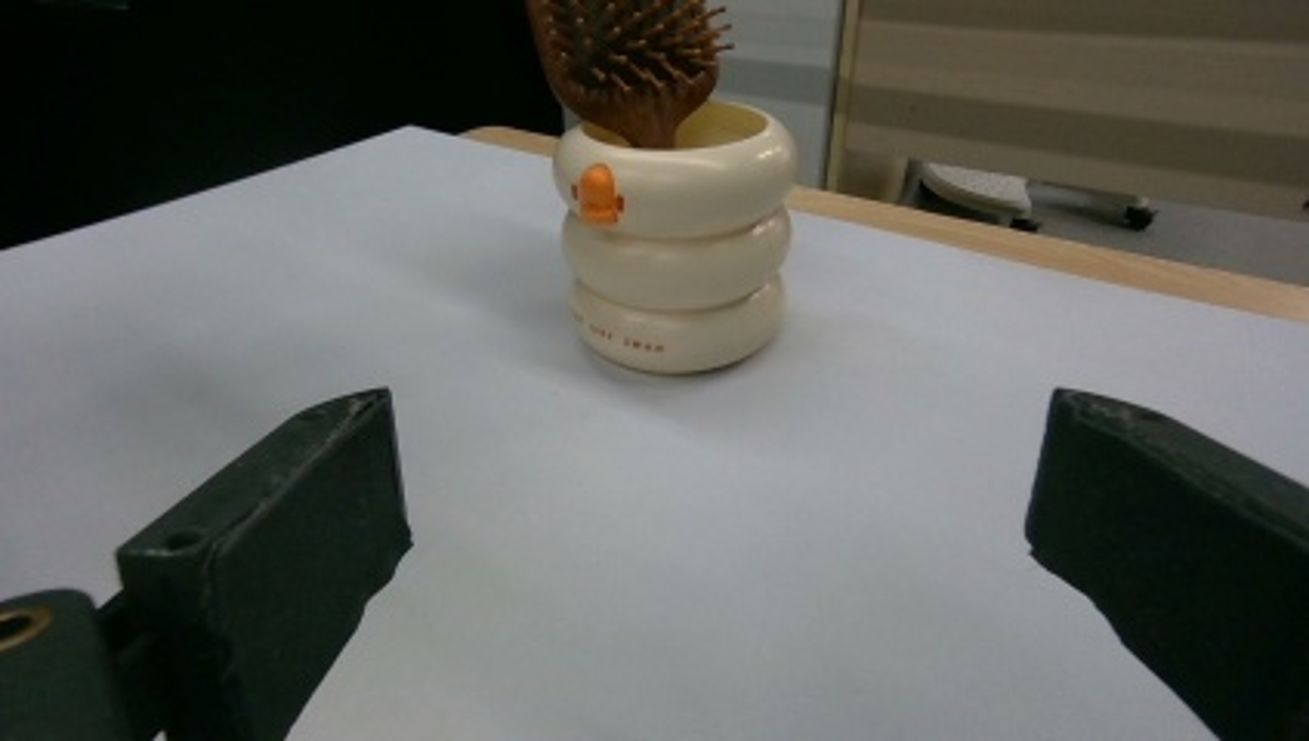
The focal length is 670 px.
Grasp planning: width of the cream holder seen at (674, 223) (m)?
0.096
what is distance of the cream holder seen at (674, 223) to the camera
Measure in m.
0.254
